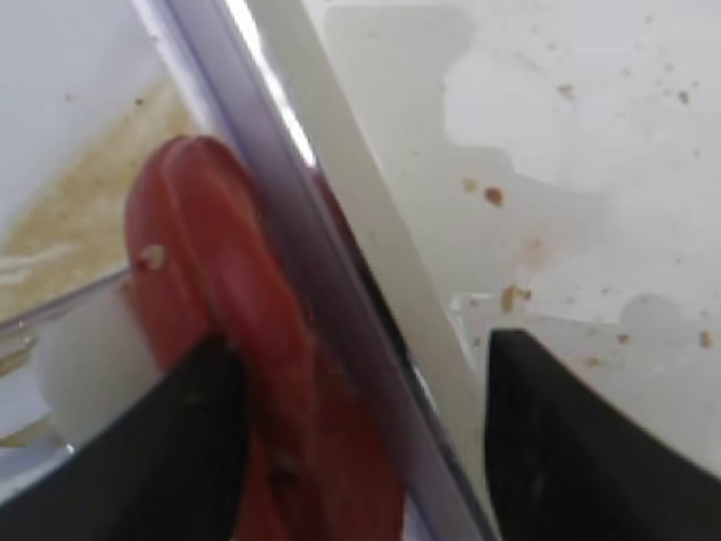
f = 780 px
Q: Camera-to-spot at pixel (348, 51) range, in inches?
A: around 6.4in
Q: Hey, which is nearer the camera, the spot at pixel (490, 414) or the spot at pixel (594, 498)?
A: the spot at pixel (594, 498)
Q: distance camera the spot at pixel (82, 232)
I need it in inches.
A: around 7.0in
